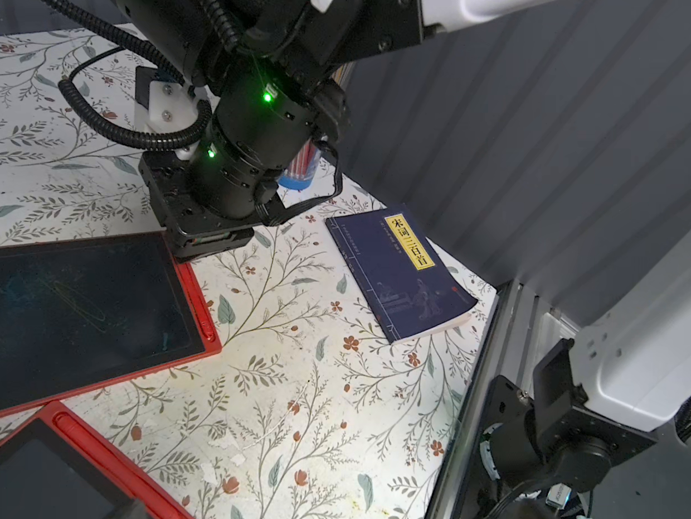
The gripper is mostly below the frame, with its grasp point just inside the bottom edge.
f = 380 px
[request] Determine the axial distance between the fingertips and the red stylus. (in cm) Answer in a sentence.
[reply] The approach-axis offset between the TCP and the red stylus is 25.2 centimetres.
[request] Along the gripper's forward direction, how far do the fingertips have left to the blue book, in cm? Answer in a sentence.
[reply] The approach-axis offset between the TCP and the blue book is 38.6 centimetres.
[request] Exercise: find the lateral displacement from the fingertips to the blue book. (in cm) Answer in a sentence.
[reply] Lining my fingers up with the blue book takes a sideways move of 9.4 centimetres right.
